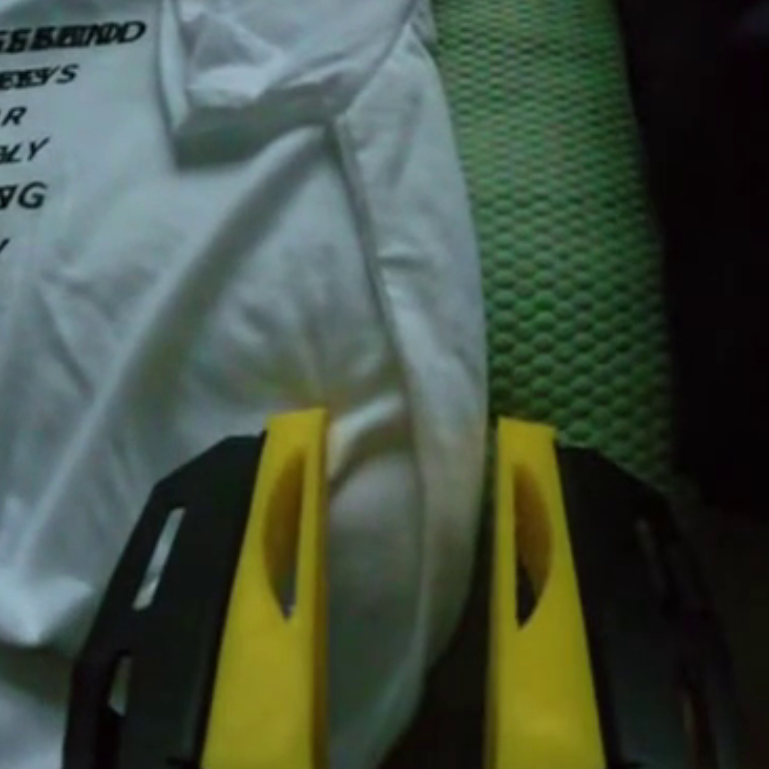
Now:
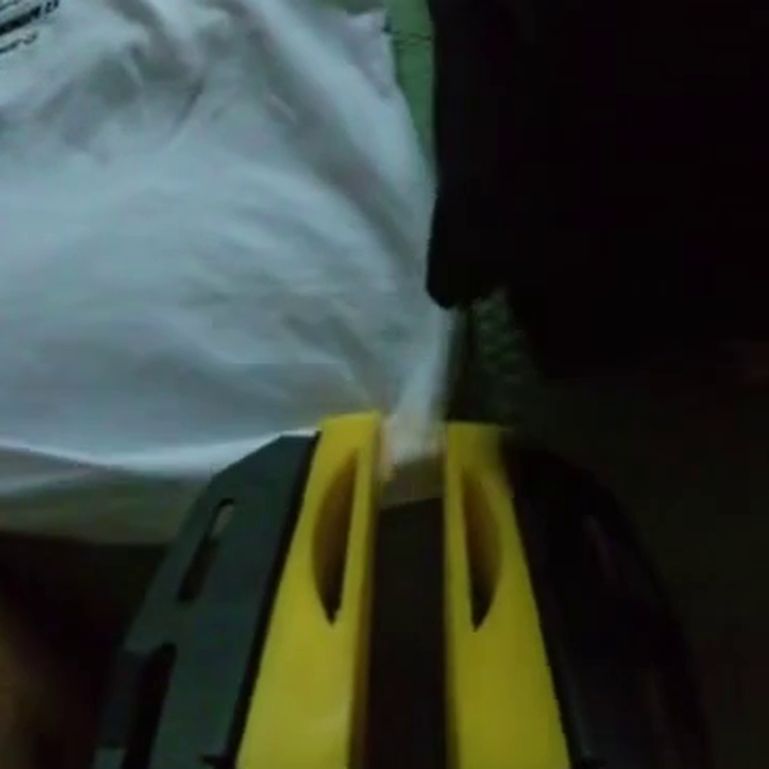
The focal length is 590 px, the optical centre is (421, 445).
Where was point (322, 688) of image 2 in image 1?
moved
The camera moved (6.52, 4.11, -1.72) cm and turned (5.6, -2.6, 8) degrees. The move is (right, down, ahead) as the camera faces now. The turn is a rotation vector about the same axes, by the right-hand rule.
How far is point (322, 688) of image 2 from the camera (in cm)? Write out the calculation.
Same point in image 1: it moved, so can't triangulate
Depth ~ 6.9 cm
